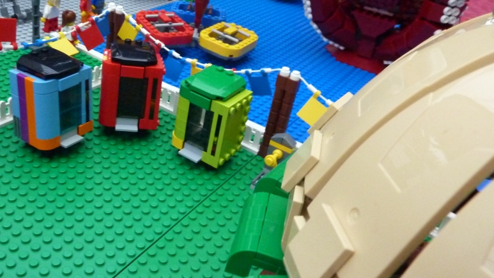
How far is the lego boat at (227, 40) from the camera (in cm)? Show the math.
Opposite edges: (201, 30), (251, 50)
Real span ≈ 5.6 cm
Span in pixels = √((251 − 201)² + (50 − 30)²) = 54 px
Focal length ≈ 470 px
Distance = focal length × real span ÷ span in pixels = 470 × 5.6 ÷ 54 = 48.7 cm
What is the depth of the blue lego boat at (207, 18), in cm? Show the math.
Opposite edges: (172, 9), (225, 18)
Real span ≈ 6.4 cm
Span in pixels = √((225 − 172)² + (18 − 9)²) = 54 px
Distance = focal length × real span ÷ span in pixels = 470 × 6.4 ÷ 54 = 55.7 cm
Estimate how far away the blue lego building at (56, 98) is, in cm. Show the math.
Opposite edges: (48, 45), (48, 150)
Real span ≈ 7.3 cm
Span in pixels = 150 − 45 = 105 px
Distance = focal length × real span ÷ span in pixels = 470 × 7.3 ÷ 105 = 32.7 cm
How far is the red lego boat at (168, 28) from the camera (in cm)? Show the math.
Opposite edges: (143, 10), (187, 45)
Real span ≈ 5.9 cm
Span in pixels = √((187 − 143)² + (45 − 10)²) = 56 px
Distance = focal length × real span ÷ span in pixels = 470 × 5.9 ÷ 56 = 49.5 cm
